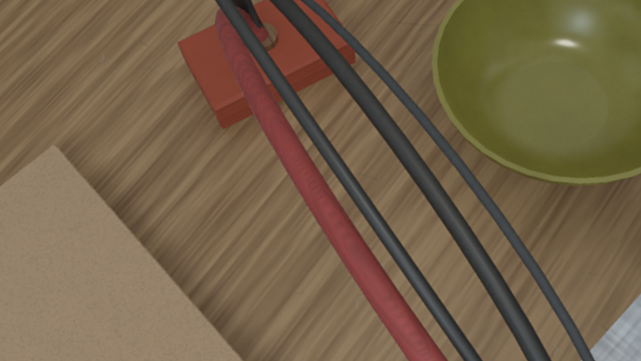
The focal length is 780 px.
At what distance from the camera does the bowl at column 571, row 71 appear in cm? No need to be exact.
Answer:
Somewhere near 48 centimeters.
does the point at column 589, row 77 exceed 90 centimeters in distance from the camera
Answer:
No.
I need to know which is nearer the camera, the point at column 404, row 142 or the point at column 206, row 103.
Answer:
Should be the point at column 404, row 142.
Report the depth value at the point at column 377, row 324. Measure in cm. No need to be exact.
Answer:
Depth: 43 centimeters.
Is the point at column 50, row 312 less than 24 centimeters from the camera?
Answer:
No.
What distance separates the point at column 589, row 77 from the bowl at column 571, row 71 in cm? No need to be exact.
Answer:
Straight line: 1 centimeter.
depth of the point at column 639, row 278
Measure in cm. No need to be exact.
Answer:
About 43 centimeters.
Can you tell how far the point at column 228, row 279 is from the camera in cm? No need to be exact.
Answer:
45 centimeters or so.
